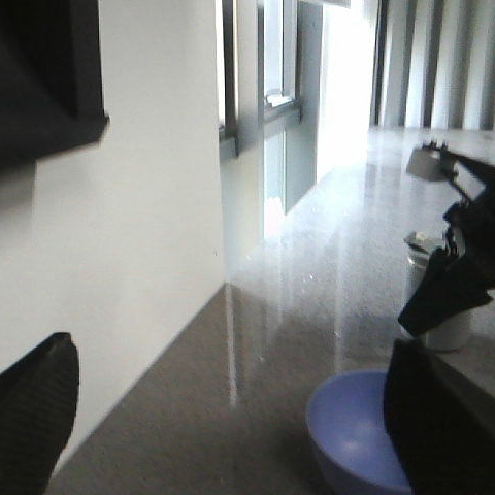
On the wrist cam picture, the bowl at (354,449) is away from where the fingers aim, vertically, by 30.3 centimeters down.
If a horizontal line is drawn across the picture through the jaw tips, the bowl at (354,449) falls below it.
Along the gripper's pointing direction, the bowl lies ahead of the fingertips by 29.0 centimeters.
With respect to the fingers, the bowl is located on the right.
